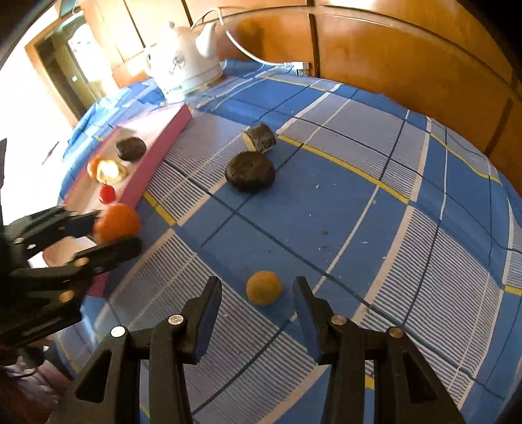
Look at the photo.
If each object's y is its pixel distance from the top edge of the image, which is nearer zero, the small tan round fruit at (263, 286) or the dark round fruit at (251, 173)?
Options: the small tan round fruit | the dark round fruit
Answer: the dark round fruit
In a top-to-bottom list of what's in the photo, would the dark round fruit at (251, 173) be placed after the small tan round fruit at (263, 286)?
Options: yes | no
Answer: no
